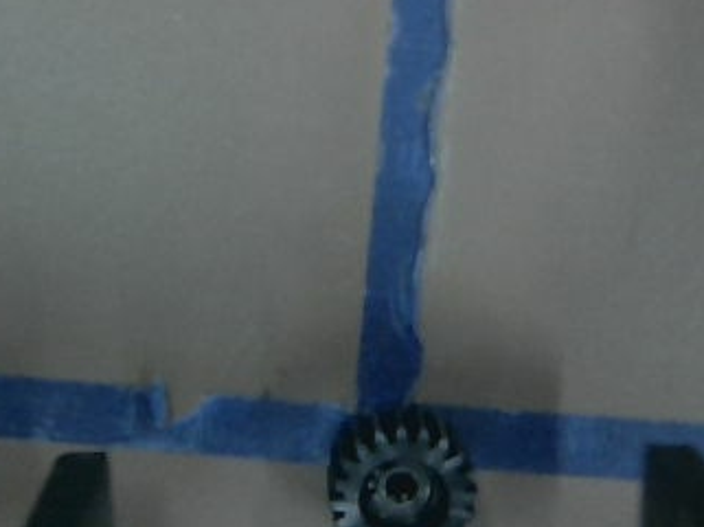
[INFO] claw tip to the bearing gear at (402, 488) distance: 0.8 cm
